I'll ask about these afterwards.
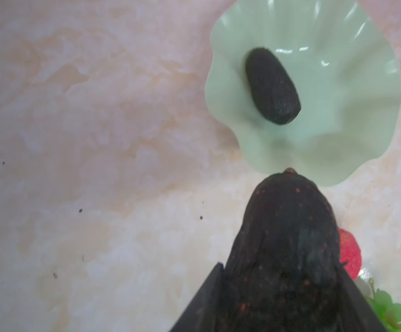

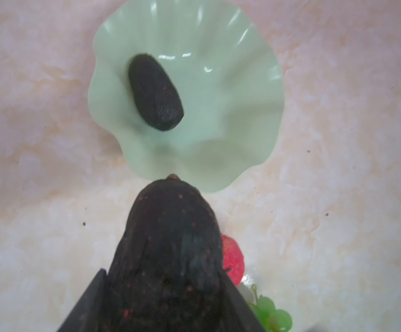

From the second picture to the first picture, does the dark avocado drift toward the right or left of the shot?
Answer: right
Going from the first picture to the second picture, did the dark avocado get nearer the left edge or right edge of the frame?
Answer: left edge
